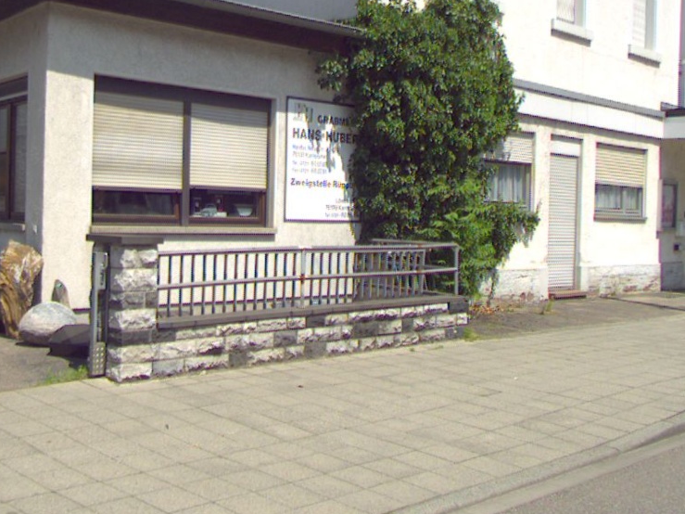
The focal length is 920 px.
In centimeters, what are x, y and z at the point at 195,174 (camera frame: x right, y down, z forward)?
(-168, -90, 1035)

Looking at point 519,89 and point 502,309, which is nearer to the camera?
point 502,309

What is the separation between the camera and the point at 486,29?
14.5 m

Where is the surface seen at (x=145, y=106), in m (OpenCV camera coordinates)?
(-2.13, -1.58, 9.76)

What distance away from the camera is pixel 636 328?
13.0 meters

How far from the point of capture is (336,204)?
12.1 metres

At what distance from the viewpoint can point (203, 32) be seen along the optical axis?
1017cm

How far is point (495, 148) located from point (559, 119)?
1.97 meters

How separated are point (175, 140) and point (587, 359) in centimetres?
486

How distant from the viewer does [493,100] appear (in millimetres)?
13704

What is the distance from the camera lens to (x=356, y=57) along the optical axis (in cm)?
1160

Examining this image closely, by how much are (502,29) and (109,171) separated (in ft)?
25.5

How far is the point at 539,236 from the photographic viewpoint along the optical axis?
16.0 metres

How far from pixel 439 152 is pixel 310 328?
468 centimetres

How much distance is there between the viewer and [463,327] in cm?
1095

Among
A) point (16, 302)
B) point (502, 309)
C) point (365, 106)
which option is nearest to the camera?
point (16, 302)

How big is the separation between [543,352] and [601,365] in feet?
2.33

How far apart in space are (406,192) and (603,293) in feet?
21.7

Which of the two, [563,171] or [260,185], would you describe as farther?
[563,171]

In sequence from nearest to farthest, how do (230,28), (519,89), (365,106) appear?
(230,28), (365,106), (519,89)

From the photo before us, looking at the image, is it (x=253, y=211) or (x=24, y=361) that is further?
(x=253, y=211)

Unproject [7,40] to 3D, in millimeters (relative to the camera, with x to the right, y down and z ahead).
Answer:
(-3574, -2238, 9398)

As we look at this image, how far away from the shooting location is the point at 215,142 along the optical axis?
10.6m
